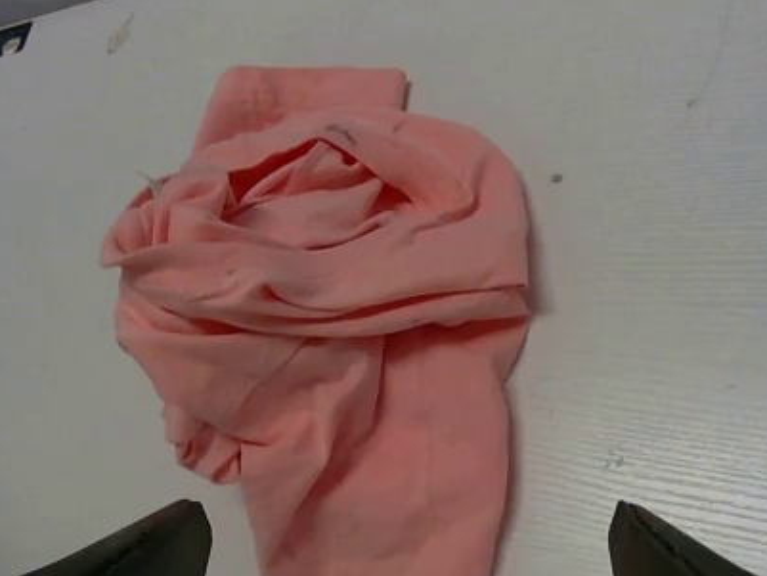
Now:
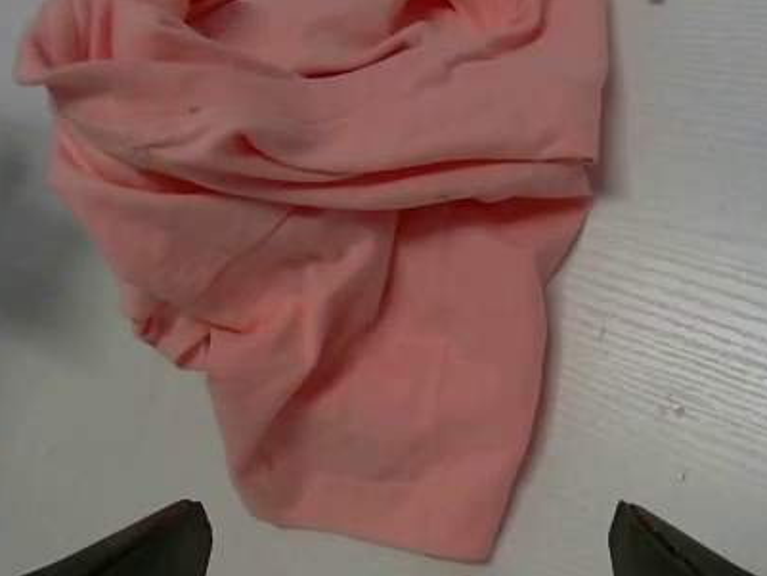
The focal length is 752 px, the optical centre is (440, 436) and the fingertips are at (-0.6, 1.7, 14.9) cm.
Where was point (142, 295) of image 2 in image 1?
[187, 418]
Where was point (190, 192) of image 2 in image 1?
[227, 332]
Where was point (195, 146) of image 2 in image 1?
[233, 296]
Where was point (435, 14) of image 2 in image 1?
[397, 206]
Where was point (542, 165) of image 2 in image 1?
[487, 293]
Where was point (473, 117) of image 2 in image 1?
[433, 264]
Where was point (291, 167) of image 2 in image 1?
[303, 307]
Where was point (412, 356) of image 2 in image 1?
[403, 449]
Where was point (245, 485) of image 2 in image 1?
out of view
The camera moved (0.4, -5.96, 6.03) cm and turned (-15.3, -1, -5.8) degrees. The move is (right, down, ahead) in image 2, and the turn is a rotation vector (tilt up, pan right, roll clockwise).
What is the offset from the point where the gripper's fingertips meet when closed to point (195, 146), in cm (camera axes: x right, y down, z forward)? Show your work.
Same point in image 1: (233, 296)
Lens distortion: small
With the camera's turn undone = (233, 296) rotated by (15.3, 1, 5.8) degrees = (255, 51)
Disparity in y = 51 - 146 = -95 px
Pixels from centre = 51 - 436 = -385 px
Depth = (focal length * move down - pixels from centre * move ahead) / disparity = (752 * (-5.96) - (-385) * 6.03) / (-95) = (-4481.92 - (-2321.55)) / (-95) = -2160.37 / (-95) = 22.7 cm
Right of the camera = (x - centre x) * depth / focal length = (195 - 440) * 22.7 / 752 = -7.4 cm
Down from the camera = (y - centre y) * depth / focal length = (146 - 436) * 22.7 / 752 = -8.8 cm
From the fingertips = (right, down, depth) - fingertips = (-7.4, -8.8, 22.7) - (-0.6, 1.7, 14.9) = (-6.8, -10.5, 7.8) cm
Between the fingers? no
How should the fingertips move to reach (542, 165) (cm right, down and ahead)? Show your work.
Same point in image 1: (487, 293)
Lens distortion: small
With the camera's turn undone = (487, 293) rotated by (15.3, 1, 5.8) degrees = (532, 75)
Disparity in y = 75 - 165 = -90 px
Pixels from centre = 75 - 436 = -361 px
Depth = (focal length * move down - pixels from centre * move ahead) / disparity = (752 * (-5.96) - (-361) * 6.03) / (-90) = (-4481.92 - (-2176.83)) / (-90) = -2305.09 / (-90) = 25.6 cm
Right of the camera = (x - centre x) * depth / focal length = (542 - 440) * 25.6 / 752 = 3.5 cm
Down from the camera = (y - centre y) * depth / focal length = (165 - 436) * 25.6 / 752 = -9.2 cm
From the fingertips = (right, down, depth) - fingertips = (3.5, -9.2, 25.6) - (-0.6, 1.7, 14.9) = (4.1, -10.9, 10.7) cm
Between the fingers? no
